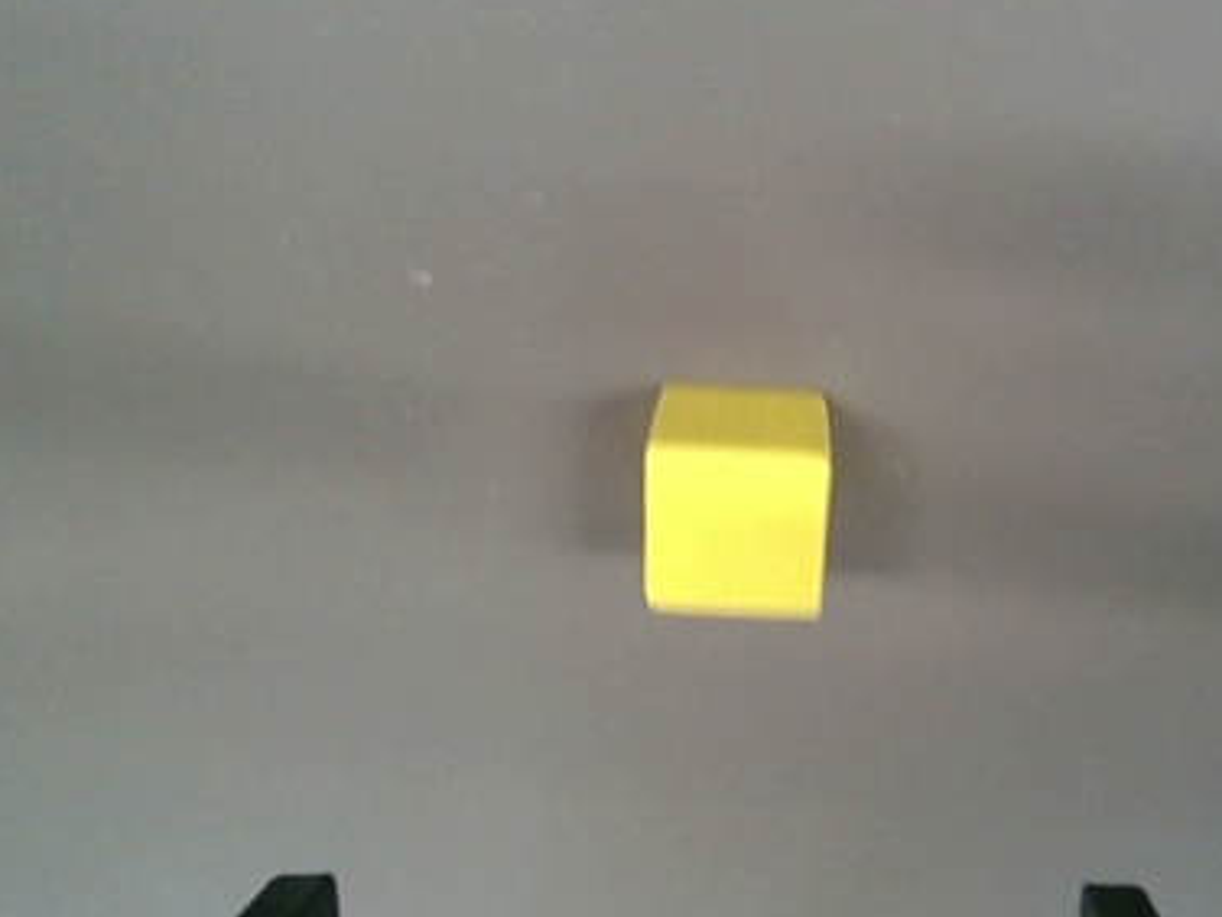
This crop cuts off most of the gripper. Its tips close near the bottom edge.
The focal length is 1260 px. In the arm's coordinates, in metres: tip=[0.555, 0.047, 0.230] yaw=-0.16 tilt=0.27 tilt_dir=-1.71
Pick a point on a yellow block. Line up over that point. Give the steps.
Yellow block: pixel (736, 453)
Where the gripper would land: (754, 362)
Offset right in the picture ≈ -0.004 m
Offset up in the picture ≈ -0.010 m
Picture right, in the arm's axes = (cos(yaw), sin(yaw)) = (cos(-0.16), sin(-0.16)) = (0.987, -0.159)
Picture up, in the arm's axes = (-sin(yaw), cos(yaw)) = (0.159, 0.987)
Move = offset right × picture right + offset up × picture up = -0.004 × (0.987, -0.159) + (-0.010) × (0.159, 0.987) = (-0.006, -0.009) m
New position = tip + move = (0.555, 0.047) + (-0.006, -0.009) = (0.549, 0.038) m
Distance to move = √((-0.006)² + (-0.009)²) = 0.011 m
Lined up already (within 0.02 m)? 0.011 < 0.02, so yes
